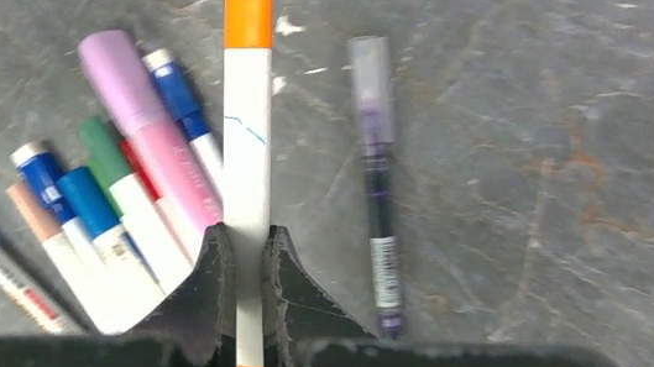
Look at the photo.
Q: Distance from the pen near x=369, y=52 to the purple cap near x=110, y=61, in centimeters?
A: Around 10.8 centimeters.
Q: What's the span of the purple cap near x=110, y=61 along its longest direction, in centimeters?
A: Around 4.4 centimeters.
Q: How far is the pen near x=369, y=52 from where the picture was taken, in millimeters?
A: Around 223 millimeters.
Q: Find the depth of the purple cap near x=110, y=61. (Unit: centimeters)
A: Around 22.3 centimeters.
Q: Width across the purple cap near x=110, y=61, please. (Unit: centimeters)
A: Around 2.2 centimeters.
